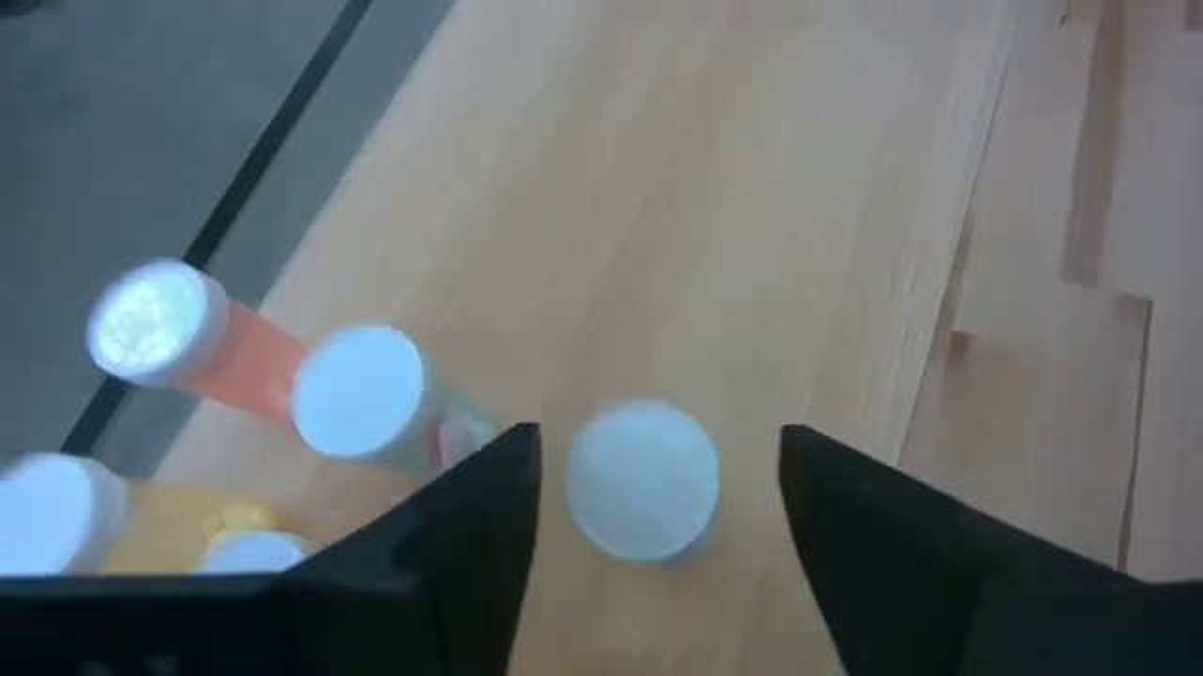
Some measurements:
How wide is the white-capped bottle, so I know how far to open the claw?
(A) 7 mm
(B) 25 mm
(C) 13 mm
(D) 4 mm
(B)
